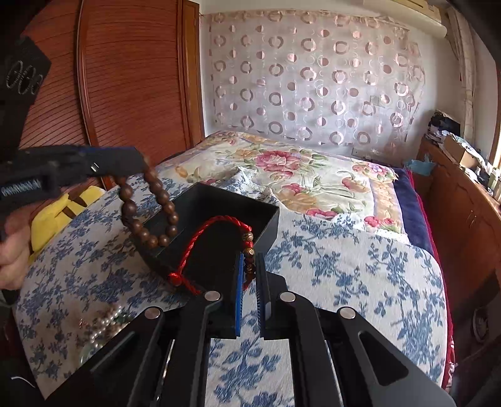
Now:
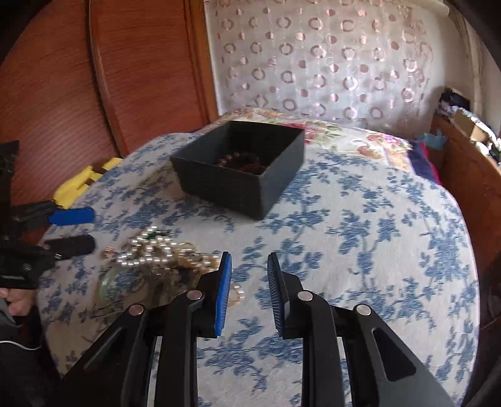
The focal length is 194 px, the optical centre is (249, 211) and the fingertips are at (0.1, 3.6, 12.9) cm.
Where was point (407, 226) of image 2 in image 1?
[379, 316]
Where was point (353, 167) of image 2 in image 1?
[332, 240]
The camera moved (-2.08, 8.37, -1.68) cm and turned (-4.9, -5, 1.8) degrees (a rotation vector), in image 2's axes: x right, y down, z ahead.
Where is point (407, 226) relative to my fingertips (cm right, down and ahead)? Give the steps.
In image 1: (379, 316)
Lens distortion: too large to triangulate
Estimated depth ≈ 17.0 cm
Right of the camera ≈ 18.6 cm
Down from the camera ≈ 1.8 cm
From the fingertips = (right, down, depth) - fingertips = (18.6, 1.8, 17.0) - (0.1, 3.6, 12.9) = (18.5, -1.8, 4.1) cm
Is that point where the fingertips would close? no
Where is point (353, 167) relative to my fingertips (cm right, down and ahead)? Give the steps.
In image 1: (332, 240)
Lens distortion: too large to triangulate
Estimated depth ≈ 26.0 cm
Right of the camera ≈ 16.0 cm
Down from the camera ≈ -6.8 cm
From the fingertips = (right, down, depth) - fingertips = (16.0, -6.8, 26.0) - (0.1, 3.6, 12.9) = (15.9, -10.4, 13.1) cm
Is that point where the fingertips would close? no
